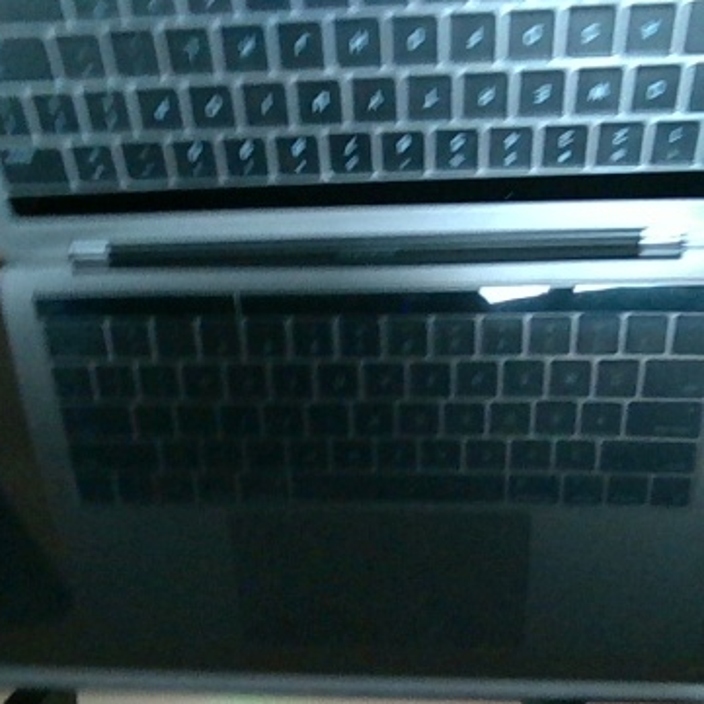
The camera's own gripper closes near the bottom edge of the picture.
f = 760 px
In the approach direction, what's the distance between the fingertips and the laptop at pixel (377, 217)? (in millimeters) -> 128
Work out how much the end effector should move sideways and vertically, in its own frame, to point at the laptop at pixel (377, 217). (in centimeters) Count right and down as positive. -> [2.0, -11.7]
